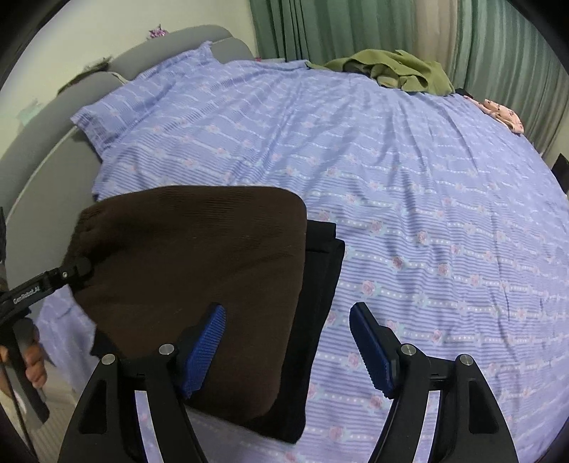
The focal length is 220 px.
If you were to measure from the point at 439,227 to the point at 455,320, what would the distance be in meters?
0.151

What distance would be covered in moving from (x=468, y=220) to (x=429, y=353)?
9.79 inches

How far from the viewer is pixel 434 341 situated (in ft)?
0.732

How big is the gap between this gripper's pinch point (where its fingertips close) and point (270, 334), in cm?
3.8

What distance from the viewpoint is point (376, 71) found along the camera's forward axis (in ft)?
2.340

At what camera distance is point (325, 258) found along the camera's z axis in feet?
0.666

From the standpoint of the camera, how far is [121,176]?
0.353 m

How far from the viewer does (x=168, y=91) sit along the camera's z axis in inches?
21.03

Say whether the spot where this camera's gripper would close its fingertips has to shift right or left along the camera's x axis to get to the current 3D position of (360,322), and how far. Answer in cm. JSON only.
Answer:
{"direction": "right", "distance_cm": 3.2}

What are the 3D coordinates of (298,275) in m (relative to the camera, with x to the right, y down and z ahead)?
(0.009, 0.024, 0.178)

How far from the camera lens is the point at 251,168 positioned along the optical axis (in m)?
0.395

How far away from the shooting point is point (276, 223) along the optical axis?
0.201 metres

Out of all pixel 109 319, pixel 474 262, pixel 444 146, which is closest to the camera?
pixel 109 319

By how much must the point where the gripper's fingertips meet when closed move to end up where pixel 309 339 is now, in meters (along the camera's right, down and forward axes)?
(0.017, 0.040, 0.040)

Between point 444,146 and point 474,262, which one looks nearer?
point 474,262

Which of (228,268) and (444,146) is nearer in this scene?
(228,268)

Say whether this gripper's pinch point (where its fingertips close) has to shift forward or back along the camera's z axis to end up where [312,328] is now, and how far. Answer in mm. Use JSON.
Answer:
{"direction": "forward", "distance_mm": 44}

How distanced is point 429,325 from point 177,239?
0.316 metres

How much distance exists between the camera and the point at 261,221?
200 millimetres

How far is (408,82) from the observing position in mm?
632

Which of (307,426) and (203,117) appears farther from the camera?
(203,117)

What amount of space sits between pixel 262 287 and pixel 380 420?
22.0cm

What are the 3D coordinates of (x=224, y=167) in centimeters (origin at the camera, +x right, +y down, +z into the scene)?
(-11.8, -14.6, 38.5)

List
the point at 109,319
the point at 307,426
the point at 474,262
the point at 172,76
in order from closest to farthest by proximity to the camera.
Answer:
the point at 109,319 < the point at 307,426 < the point at 474,262 < the point at 172,76

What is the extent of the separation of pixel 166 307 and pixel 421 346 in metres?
0.290

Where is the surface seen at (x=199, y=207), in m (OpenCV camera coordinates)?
(-0.085, -0.036, 0.198)

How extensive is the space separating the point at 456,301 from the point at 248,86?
0.715 metres
